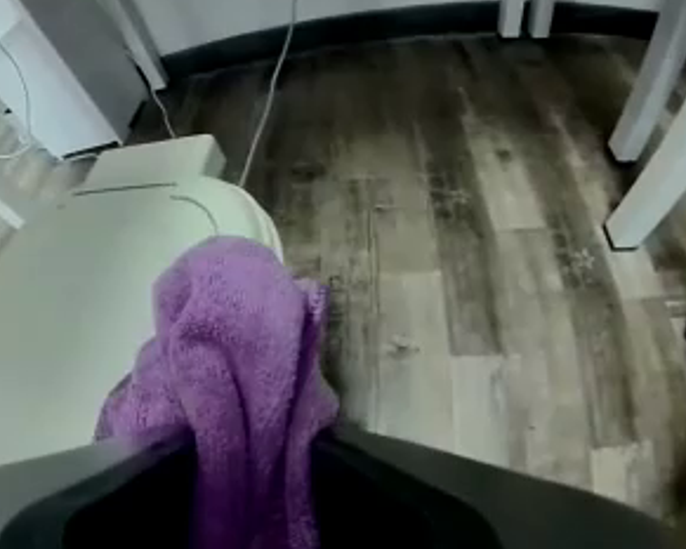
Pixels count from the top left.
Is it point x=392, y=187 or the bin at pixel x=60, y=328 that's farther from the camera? Point x=392, y=187
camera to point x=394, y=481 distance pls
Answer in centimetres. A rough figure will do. 7 centimetres
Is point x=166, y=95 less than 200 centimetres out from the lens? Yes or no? Yes
